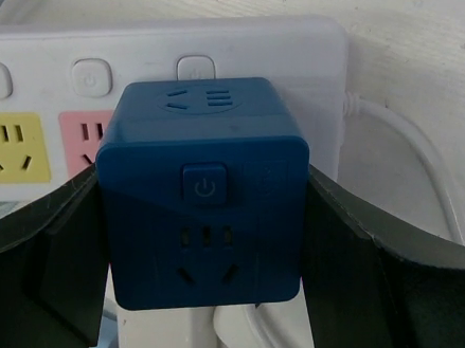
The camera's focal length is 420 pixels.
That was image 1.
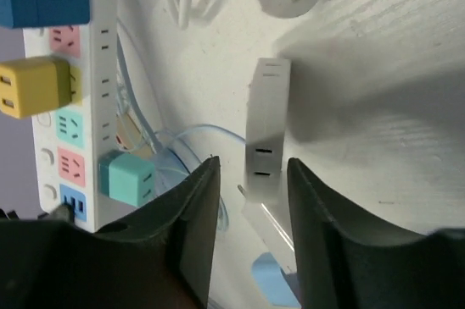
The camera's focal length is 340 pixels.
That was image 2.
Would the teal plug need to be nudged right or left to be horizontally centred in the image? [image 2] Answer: right
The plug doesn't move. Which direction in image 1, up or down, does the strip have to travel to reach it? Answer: down
